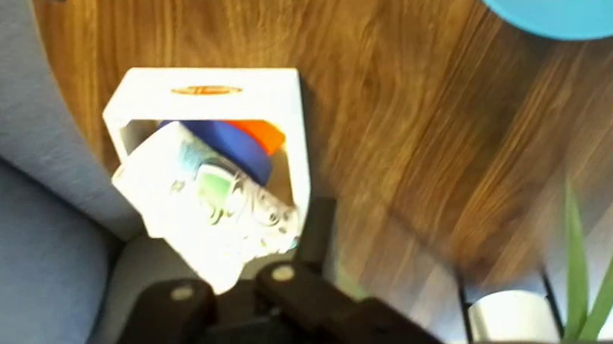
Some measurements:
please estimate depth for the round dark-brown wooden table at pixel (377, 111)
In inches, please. 18.5 inches
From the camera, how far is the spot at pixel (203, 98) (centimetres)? 42.5 centimetres
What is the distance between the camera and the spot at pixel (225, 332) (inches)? 4.4 inches
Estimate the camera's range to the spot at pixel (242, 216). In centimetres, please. 40.7 centimetres
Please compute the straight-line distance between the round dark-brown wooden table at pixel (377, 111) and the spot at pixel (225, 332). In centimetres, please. 37.5 centimetres
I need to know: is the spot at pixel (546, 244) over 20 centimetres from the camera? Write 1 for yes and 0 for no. 1
